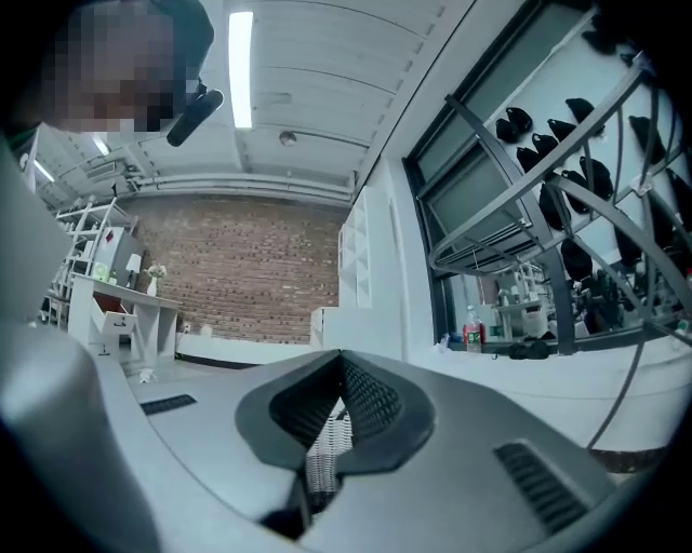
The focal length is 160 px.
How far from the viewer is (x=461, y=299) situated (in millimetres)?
1325

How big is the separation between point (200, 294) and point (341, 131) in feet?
9.31

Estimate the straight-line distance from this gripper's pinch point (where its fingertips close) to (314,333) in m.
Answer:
1.73

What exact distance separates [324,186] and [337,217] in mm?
574

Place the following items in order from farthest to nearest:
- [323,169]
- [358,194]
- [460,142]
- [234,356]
[358,194] > [323,169] > [234,356] > [460,142]

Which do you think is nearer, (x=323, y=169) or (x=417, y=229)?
(x=417, y=229)

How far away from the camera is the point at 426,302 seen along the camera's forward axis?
1284 millimetres

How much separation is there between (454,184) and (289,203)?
90.64 inches

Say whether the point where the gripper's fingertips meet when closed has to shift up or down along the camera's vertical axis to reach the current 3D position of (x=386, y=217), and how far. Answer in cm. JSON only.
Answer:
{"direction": "up", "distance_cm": 55.0}

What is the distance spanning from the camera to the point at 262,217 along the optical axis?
2290 millimetres

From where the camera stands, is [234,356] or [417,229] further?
[234,356]

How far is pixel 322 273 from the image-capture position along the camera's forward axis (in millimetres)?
2306

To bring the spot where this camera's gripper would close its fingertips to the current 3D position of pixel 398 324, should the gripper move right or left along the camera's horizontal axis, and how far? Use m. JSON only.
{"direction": "right", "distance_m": 0.428}

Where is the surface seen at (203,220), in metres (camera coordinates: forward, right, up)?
(2.005, -2.149, 0.768)

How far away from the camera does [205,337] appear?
1.62 meters

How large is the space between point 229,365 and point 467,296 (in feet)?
8.94

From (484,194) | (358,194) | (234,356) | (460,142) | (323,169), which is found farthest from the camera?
(358,194)

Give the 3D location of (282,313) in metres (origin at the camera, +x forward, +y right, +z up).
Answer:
(2.010, -0.787, -0.560)

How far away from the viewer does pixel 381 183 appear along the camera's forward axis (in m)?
1.86

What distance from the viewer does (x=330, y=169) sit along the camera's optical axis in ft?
7.76

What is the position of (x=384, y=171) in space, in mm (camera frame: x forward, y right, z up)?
(1798, 503, 1226)

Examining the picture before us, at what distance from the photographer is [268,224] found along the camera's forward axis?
7.520 ft

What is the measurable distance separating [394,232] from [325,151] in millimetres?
1657

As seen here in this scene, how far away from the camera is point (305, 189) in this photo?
90.05 inches

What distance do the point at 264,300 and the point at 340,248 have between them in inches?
49.17

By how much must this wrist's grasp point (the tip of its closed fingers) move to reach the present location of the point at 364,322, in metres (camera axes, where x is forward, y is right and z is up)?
(1.007, 0.158, -0.311)

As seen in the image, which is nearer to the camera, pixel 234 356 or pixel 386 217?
pixel 386 217
